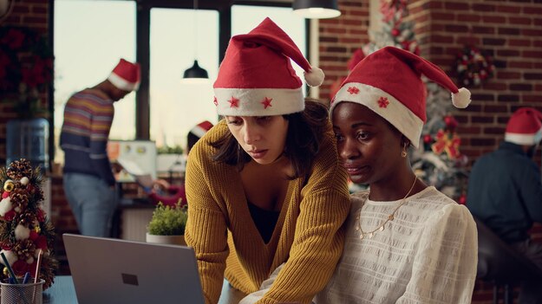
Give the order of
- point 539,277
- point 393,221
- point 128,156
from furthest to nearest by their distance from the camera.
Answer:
point 128,156
point 539,277
point 393,221

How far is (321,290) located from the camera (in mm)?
1624

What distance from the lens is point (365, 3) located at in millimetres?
6641

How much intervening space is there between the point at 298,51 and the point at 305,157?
247 millimetres

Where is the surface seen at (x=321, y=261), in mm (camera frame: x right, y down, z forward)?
(107, 233, 1575)

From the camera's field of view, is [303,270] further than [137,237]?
No

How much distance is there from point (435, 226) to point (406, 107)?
0.89 ft

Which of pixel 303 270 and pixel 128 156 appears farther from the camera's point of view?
pixel 128 156

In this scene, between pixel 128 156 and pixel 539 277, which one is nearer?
pixel 539 277

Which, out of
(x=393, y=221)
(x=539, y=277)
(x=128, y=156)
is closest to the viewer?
(x=393, y=221)

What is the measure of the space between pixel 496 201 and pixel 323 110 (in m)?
2.51

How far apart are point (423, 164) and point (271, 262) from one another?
108 inches

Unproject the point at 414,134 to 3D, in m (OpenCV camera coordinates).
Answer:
(0.30, -0.04, 1.56)

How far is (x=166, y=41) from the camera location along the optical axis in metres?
6.57

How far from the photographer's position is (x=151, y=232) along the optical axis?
214cm

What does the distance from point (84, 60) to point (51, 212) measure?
1392 mm

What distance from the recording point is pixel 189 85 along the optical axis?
664 centimetres

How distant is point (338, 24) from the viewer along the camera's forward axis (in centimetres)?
652

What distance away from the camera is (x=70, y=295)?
193cm

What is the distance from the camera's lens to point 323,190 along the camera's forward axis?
1.67m

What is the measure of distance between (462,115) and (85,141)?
2441mm

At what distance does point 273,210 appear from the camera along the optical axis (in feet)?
6.13

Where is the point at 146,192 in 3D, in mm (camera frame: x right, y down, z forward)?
(-932, 304, 5512)
